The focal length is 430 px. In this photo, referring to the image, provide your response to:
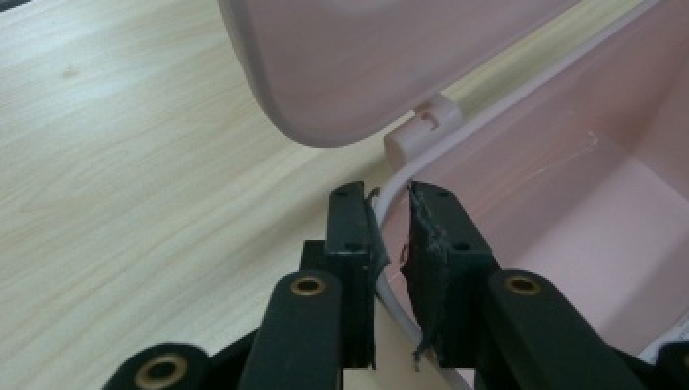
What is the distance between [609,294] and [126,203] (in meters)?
0.26

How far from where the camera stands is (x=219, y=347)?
0.665 feet

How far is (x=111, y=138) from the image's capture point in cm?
25.6

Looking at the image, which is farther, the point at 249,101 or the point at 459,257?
the point at 249,101

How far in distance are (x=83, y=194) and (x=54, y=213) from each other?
17 millimetres

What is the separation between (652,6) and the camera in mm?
168

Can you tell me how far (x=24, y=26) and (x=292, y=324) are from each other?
345mm

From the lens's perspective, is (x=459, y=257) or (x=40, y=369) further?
(x=40, y=369)

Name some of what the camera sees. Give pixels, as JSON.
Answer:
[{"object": "hinge lug", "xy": [420, 129]}]

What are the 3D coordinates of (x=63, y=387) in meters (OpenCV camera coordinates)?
(-0.125, 0.086, 0.194)

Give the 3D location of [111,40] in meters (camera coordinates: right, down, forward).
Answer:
(-0.160, -0.106, 0.294)

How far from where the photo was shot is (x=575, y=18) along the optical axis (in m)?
0.32

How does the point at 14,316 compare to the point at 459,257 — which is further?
the point at 14,316

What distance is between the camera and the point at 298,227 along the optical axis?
0.23 meters

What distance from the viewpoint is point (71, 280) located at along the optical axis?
216 mm

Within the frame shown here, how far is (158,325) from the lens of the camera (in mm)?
207

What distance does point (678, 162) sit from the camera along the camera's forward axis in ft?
0.79
